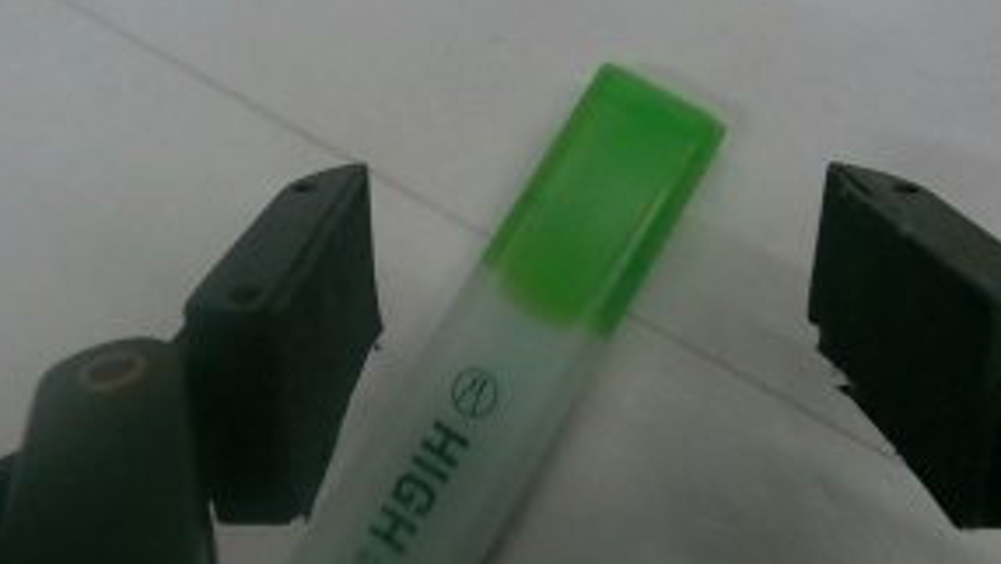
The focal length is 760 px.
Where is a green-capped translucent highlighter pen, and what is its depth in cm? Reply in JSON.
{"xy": [558, 296], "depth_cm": 11.4}
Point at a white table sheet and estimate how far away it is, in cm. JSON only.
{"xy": [50, 19], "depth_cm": 15.3}
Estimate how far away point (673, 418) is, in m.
0.121
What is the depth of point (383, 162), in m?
0.138
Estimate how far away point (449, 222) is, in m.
0.134
